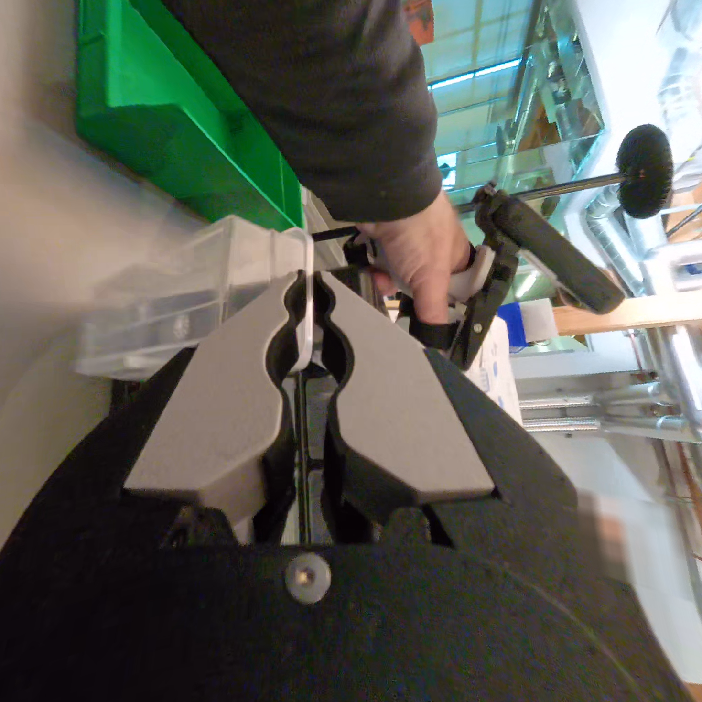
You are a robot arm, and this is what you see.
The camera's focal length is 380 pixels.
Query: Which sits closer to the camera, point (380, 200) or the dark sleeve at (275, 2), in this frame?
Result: The dark sleeve at (275, 2), I think.
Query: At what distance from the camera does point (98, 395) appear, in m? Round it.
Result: Roughly 0.28 metres.
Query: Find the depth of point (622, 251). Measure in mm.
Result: 3516 millimetres from the camera.
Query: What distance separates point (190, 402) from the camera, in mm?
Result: About 78 millimetres from the camera.
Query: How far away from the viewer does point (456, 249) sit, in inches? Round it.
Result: 12 inches.
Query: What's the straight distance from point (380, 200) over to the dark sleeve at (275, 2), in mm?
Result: Around 123 millimetres, point to point.
